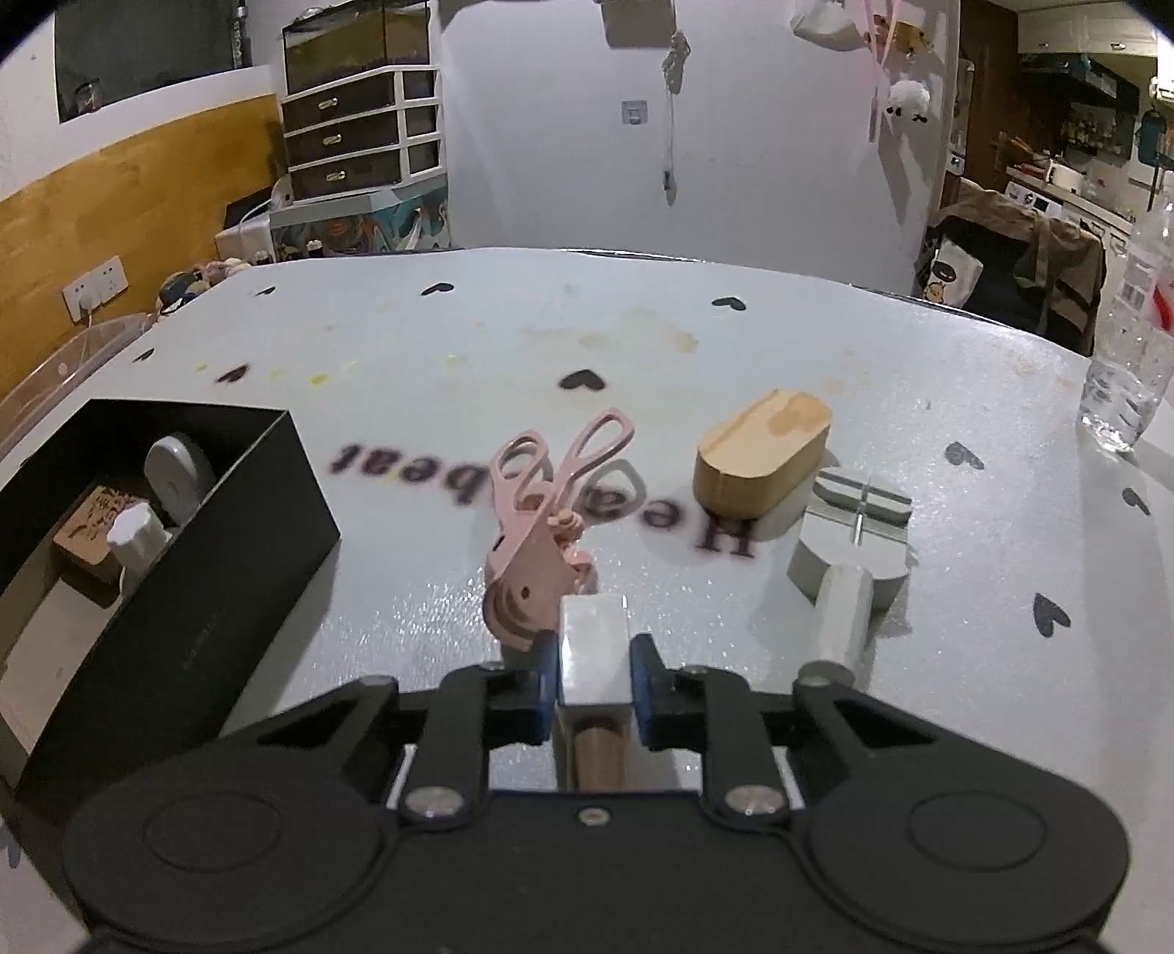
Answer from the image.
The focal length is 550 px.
[request] If rows were numbered upward starting from the bottom edge, which of the oval wooden block at <764, 457> or the white block at <593, 639> would be in a higher-numbered row?
[reply] the oval wooden block
[request] If you crop this photo a little at a time from the bottom edge, which of the white block at <593, 639> or the oval wooden block at <764, 457> gets cut off first?
[reply] the white block
